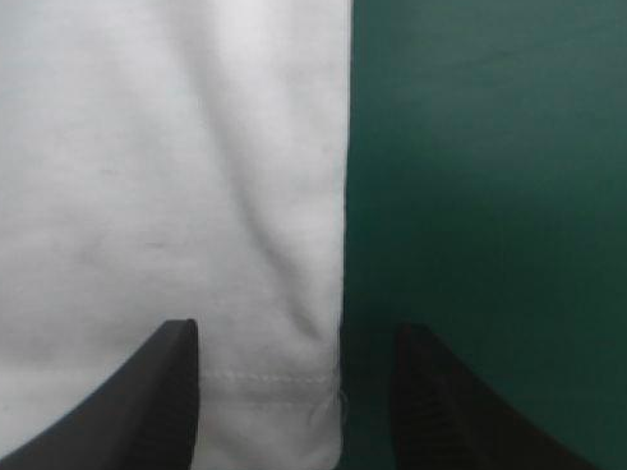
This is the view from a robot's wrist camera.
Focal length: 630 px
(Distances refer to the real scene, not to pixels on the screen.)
pixel [402, 396]–pixel [180, 134] distance:
6 cm
point-to-point distance pixel [271, 394]–pixel [561, 166]:
8 cm
far object pixel [489, 404] vs pixel [379, 115]:
Pixel [379, 115]
pixel [180, 134] camera distance:
12 cm
farther one between pixel [402, 396] and pixel [605, 308]:
Pixel [605, 308]
lens-to-pixel [561, 166] distance:
12 cm
depth reading for pixel [271, 394]:
14 cm
